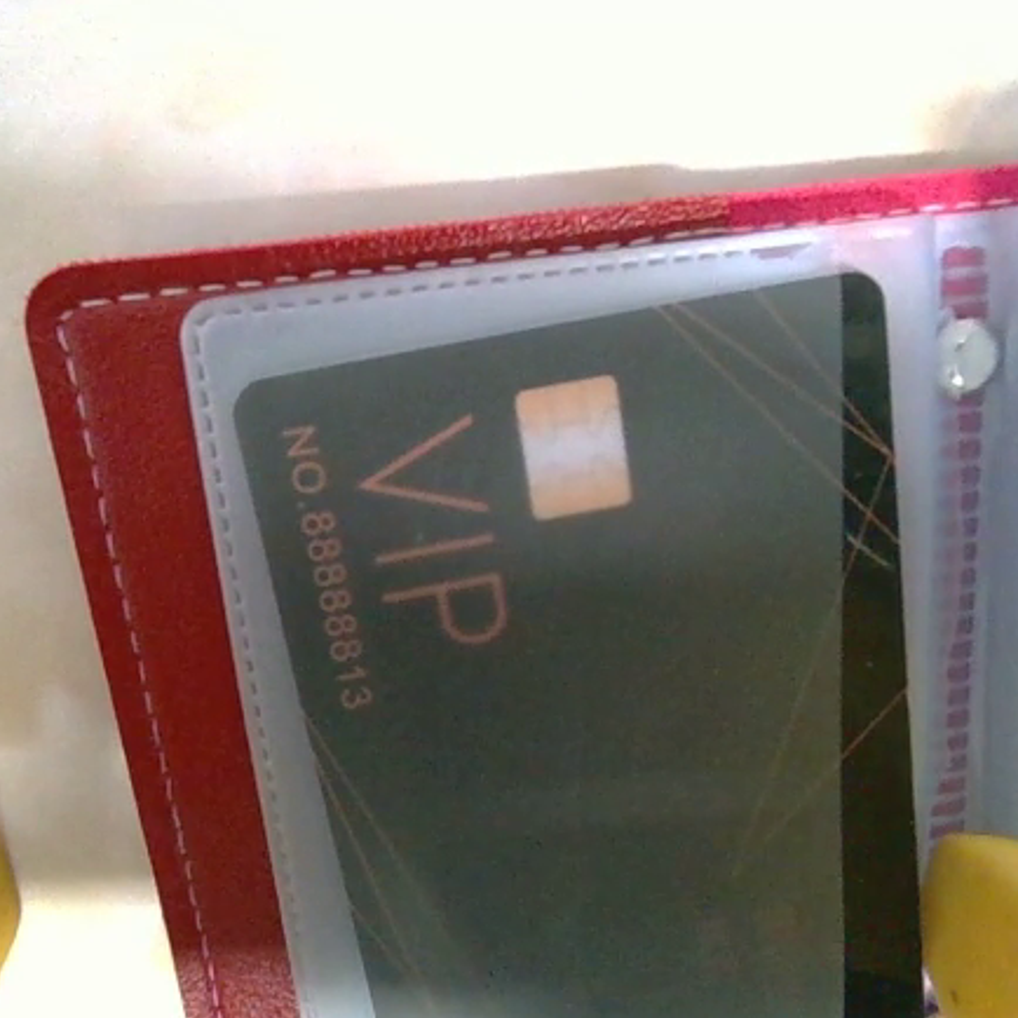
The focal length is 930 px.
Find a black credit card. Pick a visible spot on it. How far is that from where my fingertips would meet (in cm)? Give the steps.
Where the fingertips would meet: at (461, 874), depth ≈ 9.4 cm
Black credit card: at (587, 566), depth ≈ 7.7 cm
Ahead = object depth - fingertip depth = 7.7 - 9.4 = -1.7 cm
Right of the fingertips ≈ 1.0 cm
Down from the fingertips ≈ -3.2 cm
Straight-line distance = √(ahead² + right² + down²) = √((-1.7)² + 1.0² + (-3.2)²) = 3.8 cm
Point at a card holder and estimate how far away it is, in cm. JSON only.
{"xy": [580, 453], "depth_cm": 7.5}
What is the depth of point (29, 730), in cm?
8.8
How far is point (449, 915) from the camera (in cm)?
8.4
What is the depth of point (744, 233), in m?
0.075
